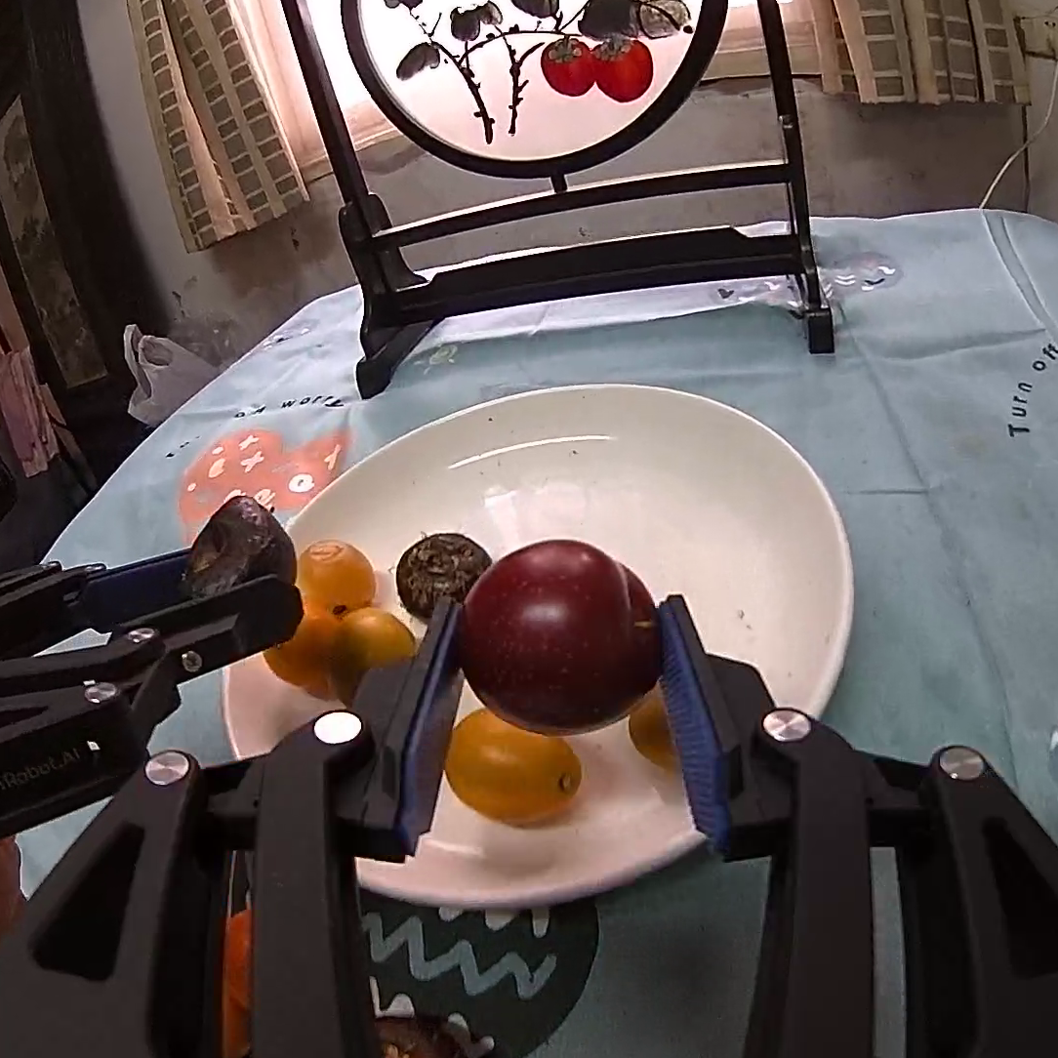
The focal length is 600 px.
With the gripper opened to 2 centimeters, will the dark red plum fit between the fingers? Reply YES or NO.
NO
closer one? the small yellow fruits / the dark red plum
Looking at the small yellow fruits and the dark red plum, what sits nearer the lens is the dark red plum.
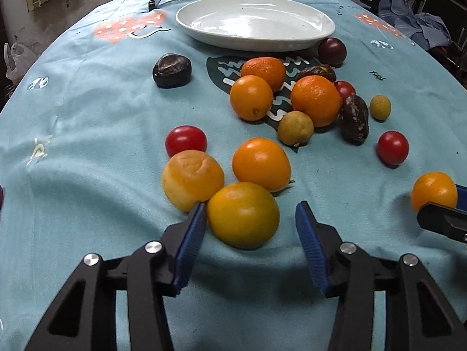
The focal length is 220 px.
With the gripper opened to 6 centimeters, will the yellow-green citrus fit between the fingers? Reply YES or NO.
YES
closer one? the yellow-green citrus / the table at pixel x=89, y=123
Looking at the yellow-green citrus and the table, what sits nearer the lens is the yellow-green citrus.
